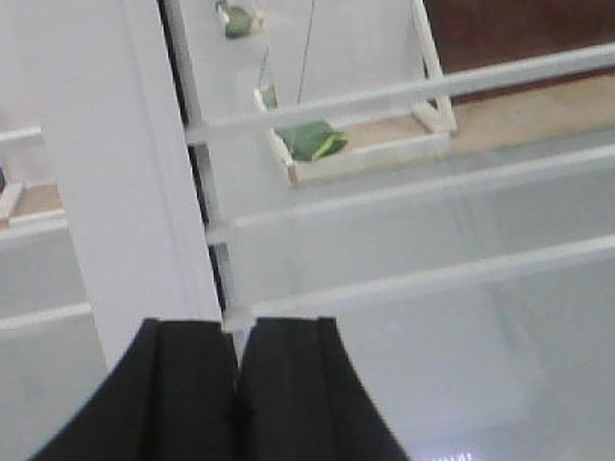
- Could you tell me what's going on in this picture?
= A dark two-fingered gripper is in front of a pale cabinet-like structure with a white upright and crossbars, and small green objects and a pale frame are visible behind or reflected in its panels.
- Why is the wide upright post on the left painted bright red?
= It isn't red; the upright post is white.
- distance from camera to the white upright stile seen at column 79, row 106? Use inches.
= 15.6
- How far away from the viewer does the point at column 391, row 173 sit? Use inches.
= 17.9
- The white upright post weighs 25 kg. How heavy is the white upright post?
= 25 kg
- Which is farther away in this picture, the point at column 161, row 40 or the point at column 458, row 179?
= point at column 458, row 179
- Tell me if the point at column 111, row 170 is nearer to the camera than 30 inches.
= Yes.
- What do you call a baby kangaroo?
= A joey
